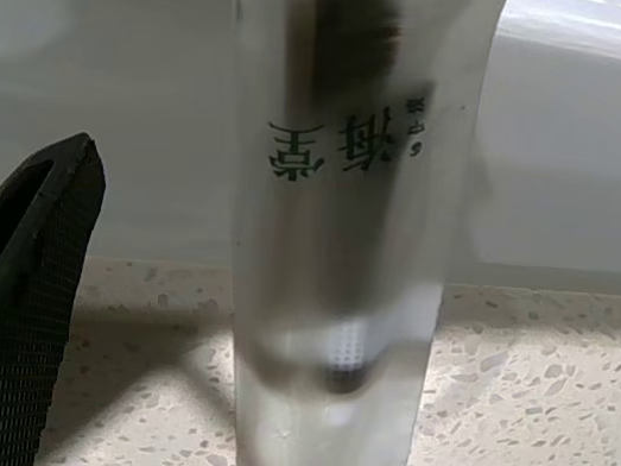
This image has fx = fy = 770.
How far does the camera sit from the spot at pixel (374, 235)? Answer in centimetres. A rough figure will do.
roughly 12 centimetres

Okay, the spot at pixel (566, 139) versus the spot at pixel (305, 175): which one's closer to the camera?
the spot at pixel (305, 175)

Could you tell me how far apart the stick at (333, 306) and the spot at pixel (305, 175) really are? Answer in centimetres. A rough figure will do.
roughly 3 centimetres

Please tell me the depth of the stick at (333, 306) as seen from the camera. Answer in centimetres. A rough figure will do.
roughly 12 centimetres

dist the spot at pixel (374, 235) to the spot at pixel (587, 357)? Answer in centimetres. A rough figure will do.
roughly 8 centimetres

